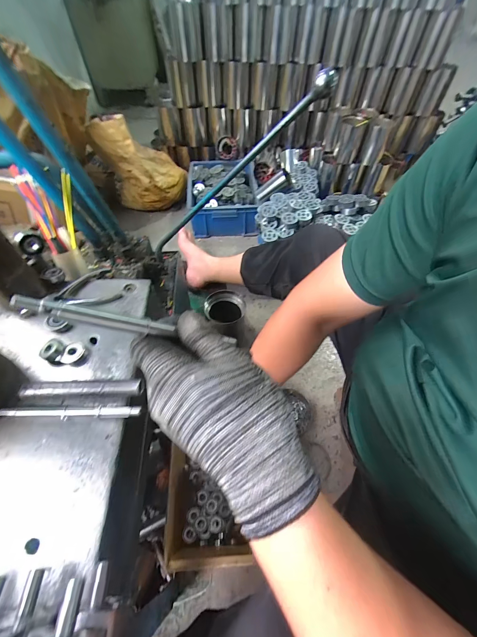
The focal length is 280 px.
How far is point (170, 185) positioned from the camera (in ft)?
4.054

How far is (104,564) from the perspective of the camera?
23.3 centimetres

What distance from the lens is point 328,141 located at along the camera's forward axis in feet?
3.974

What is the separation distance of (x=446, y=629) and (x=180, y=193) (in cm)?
146.2

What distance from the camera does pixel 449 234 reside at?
22.2 centimetres

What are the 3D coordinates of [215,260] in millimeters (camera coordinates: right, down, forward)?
(-77, -196, 951)

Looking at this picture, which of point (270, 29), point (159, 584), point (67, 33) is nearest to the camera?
point (159, 584)

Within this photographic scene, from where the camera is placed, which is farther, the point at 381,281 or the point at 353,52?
the point at 353,52

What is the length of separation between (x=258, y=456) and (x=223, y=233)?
1192mm

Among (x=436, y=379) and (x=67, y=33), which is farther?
(x=67, y=33)

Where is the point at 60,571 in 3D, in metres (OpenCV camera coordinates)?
(-0.161, 0.230, 0.252)

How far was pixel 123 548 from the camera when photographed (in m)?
0.335

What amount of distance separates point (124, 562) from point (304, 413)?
549 mm

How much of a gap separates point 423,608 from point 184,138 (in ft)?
6.227

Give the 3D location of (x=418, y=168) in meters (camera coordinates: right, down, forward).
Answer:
(0.165, -0.138, 0.257)

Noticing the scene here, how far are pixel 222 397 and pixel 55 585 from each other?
9.97 inches

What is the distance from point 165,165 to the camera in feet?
4.318

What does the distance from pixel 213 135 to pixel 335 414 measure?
1612 mm

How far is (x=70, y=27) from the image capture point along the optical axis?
179.3 cm

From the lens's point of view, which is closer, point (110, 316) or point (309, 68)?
point (110, 316)

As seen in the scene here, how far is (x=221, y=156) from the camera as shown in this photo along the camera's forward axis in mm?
1403

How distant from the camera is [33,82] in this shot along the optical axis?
2.477 ft

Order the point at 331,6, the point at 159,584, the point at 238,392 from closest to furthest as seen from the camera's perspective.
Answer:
1. the point at 238,392
2. the point at 159,584
3. the point at 331,6
